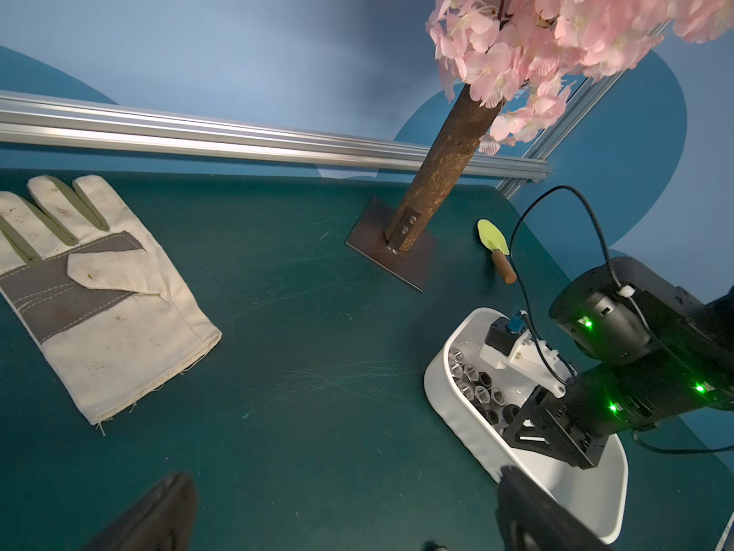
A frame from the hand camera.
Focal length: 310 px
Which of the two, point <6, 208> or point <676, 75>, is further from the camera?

point <676, 75>

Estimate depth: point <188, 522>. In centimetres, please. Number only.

8.2

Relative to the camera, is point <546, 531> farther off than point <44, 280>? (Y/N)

N

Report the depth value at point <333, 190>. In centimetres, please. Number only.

51.1

